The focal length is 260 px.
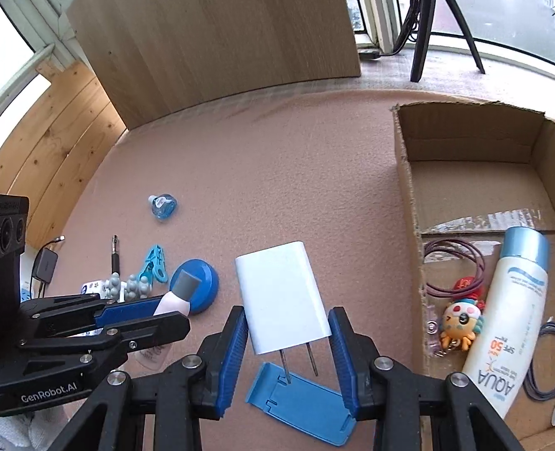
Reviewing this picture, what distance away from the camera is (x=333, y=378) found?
14.7 centimetres

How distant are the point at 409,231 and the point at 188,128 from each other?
385 mm

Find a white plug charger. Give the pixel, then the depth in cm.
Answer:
(282, 296), 10.6 cm

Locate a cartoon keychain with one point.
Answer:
(459,323)

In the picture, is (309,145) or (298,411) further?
(309,145)

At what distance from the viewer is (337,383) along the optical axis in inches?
5.70

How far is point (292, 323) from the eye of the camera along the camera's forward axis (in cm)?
9.9

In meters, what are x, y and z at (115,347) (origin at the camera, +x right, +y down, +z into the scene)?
(-0.081, 0.058, 0.098)

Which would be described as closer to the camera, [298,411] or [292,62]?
[298,411]

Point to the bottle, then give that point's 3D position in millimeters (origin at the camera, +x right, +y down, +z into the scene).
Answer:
[175,302], at (-62, 46, 143)

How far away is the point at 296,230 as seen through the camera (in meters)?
0.219

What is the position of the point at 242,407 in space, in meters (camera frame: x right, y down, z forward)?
(-0.028, 0.134, 0.155)

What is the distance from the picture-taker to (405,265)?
170mm

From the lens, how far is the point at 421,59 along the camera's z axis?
0.834 feet

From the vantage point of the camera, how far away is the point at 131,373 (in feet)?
0.658

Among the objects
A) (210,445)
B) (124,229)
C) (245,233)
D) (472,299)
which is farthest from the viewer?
(124,229)

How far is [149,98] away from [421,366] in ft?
1.981

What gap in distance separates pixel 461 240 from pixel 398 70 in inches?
11.52

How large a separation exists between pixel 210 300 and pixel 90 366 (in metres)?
0.132

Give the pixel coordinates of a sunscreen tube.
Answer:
(507,317)

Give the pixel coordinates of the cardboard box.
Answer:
(405, 191)

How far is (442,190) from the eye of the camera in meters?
0.183
